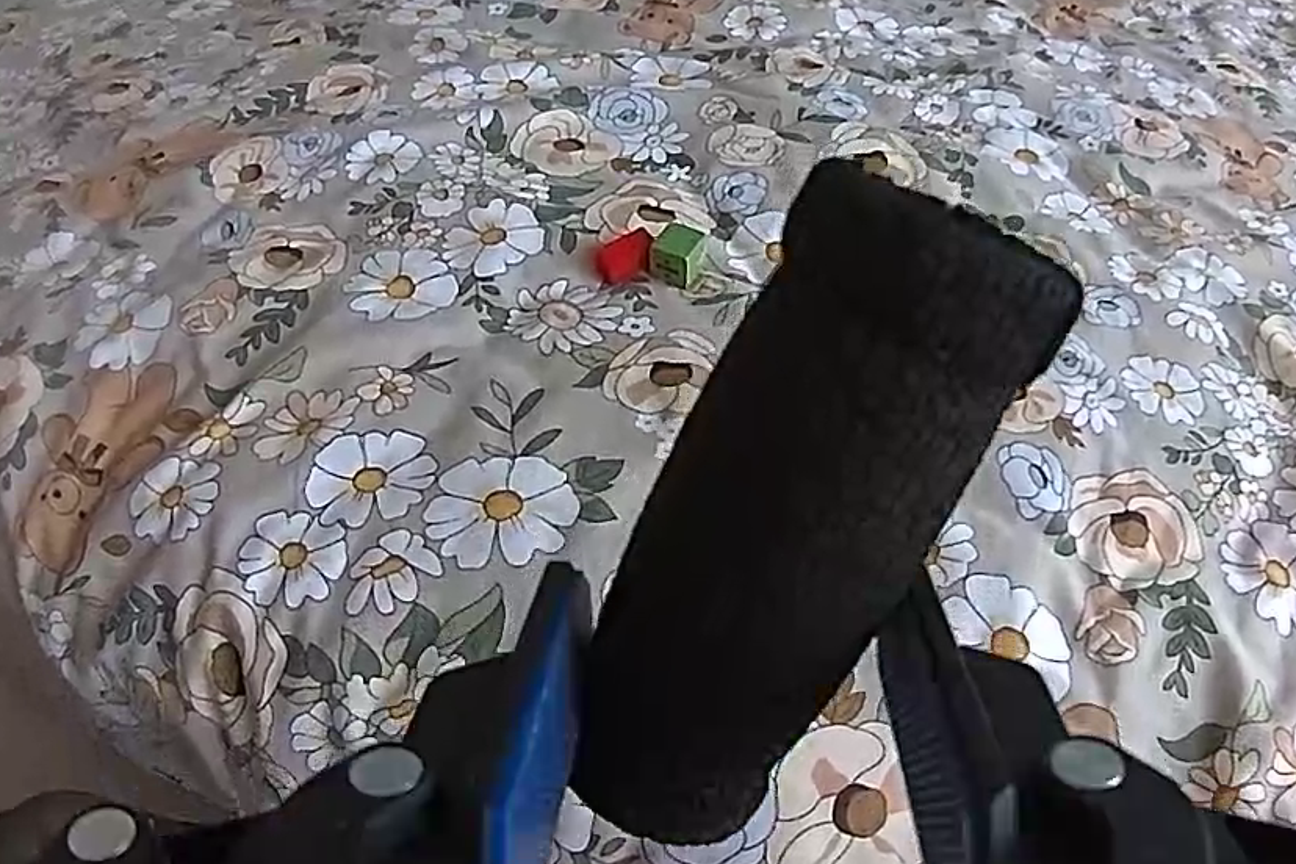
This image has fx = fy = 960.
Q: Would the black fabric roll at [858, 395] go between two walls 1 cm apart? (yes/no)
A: no
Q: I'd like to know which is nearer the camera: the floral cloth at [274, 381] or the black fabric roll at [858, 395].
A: the black fabric roll
